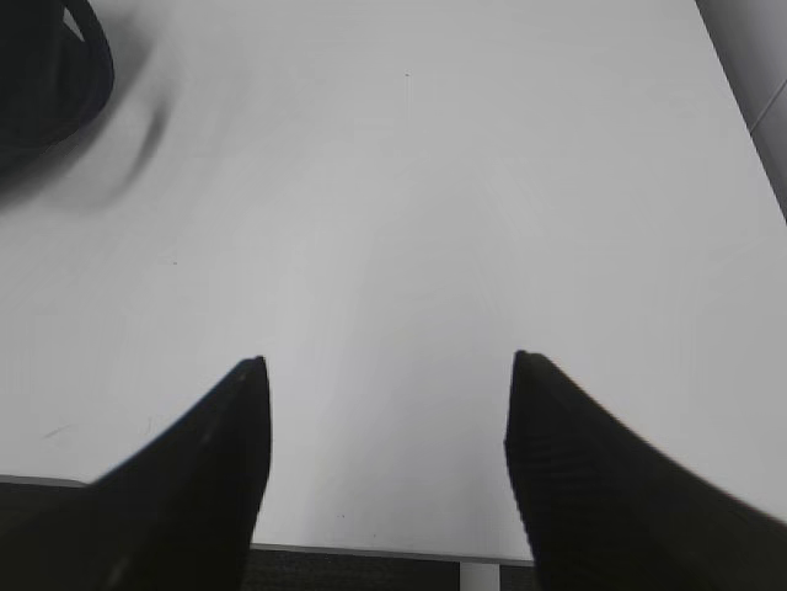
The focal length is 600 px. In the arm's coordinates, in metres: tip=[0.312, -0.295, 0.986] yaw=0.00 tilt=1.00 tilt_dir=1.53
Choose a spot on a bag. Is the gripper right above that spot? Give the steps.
Bag: at (55, 74)
Going straight down, the gripper lands at: (355, 559)
Error right in the image: about -0.204 m
Error up in the image: about 0.284 m
Image right, in the arm's axes = (cos(yaw), sin(yaw)) = (cos(0.00), sin(0.00)) = (1.000, 0.000)
Image up, in the arm's axes = (-sin(yaw), cos(yaw)) = (0.000, 1.000)
Move = error right * image right + error up * image up = -0.204 * (1.000, 0.000) + 0.284 * (0.000, 1.000) = (-0.204, 0.284) m
Target = tip + move = (0.312, -0.295) + (-0.204, 0.284) = (0.108, -0.011) m
Length of the move = sqrt((-0.204)^2 + 0.284^2) = 0.350 m
Lined up (within 0.02 m)? 0.350 >= 0.02, so no
